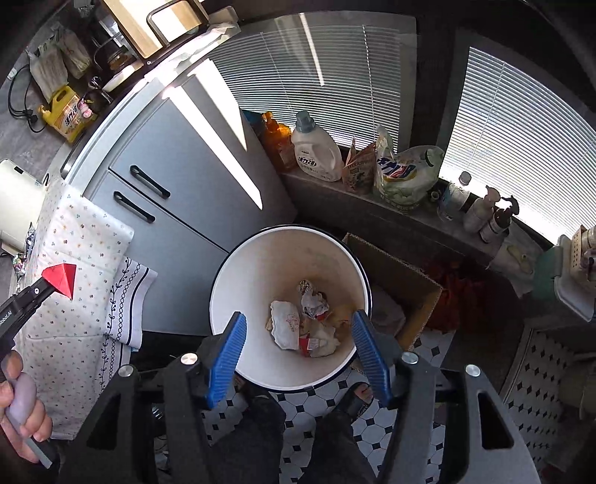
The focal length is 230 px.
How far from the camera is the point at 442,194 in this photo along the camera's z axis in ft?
1.80

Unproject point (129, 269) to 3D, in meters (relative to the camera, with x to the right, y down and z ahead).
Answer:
(-0.375, 0.032, 0.410)

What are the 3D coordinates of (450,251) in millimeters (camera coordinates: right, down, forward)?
(512, -13, 649)

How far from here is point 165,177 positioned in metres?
0.43

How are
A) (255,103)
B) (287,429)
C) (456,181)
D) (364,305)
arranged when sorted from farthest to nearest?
(287,429), (255,103), (456,181), (364,305)

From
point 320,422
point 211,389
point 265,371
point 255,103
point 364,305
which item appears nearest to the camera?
point 211,389

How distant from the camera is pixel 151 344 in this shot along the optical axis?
0.56 meters

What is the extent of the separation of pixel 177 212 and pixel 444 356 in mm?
1096

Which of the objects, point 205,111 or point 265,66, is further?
point 265,66

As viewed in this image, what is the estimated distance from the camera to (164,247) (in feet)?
1.66

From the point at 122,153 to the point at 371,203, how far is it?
0.68m

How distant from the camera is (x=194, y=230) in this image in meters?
0.58

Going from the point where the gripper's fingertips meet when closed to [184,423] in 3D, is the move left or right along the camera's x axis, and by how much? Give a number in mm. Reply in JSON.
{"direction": "left", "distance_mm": 31}

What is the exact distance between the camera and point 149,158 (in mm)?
373

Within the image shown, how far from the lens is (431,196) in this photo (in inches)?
22.39

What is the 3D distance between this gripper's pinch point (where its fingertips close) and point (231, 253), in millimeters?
256

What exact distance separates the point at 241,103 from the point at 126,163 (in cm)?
52.7

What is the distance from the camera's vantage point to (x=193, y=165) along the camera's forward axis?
0.48 meters

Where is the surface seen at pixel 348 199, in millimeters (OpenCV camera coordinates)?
(168, -185, 736)

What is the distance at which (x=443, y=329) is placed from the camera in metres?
0.72

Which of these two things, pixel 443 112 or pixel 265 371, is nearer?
pixel 265 371

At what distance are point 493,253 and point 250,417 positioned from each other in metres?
1.02

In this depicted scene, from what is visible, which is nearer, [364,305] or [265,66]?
[364,305]

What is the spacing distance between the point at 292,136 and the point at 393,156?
31.6cm

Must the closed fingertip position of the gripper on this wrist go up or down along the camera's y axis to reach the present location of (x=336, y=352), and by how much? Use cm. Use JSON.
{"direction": "down", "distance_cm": 17.3}

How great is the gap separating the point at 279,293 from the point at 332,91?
541 millimetres

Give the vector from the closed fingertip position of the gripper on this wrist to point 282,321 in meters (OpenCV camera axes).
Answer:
(-0.034, 0.109, 0.362)
